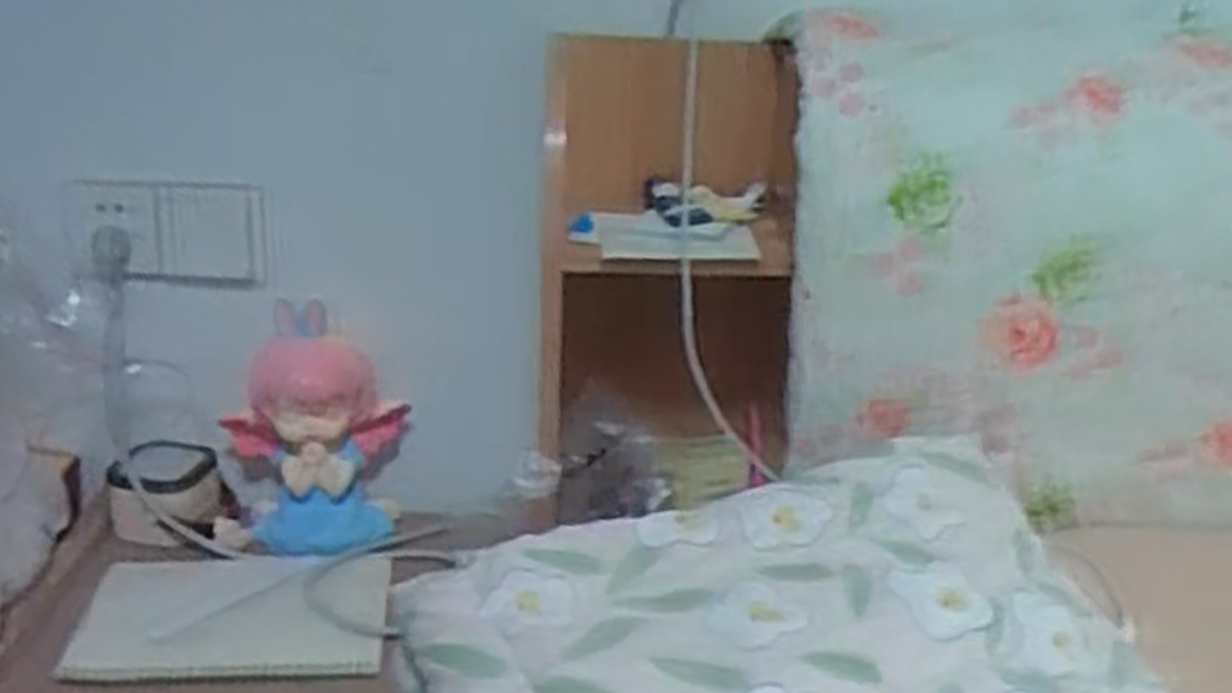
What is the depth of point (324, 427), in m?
1.05
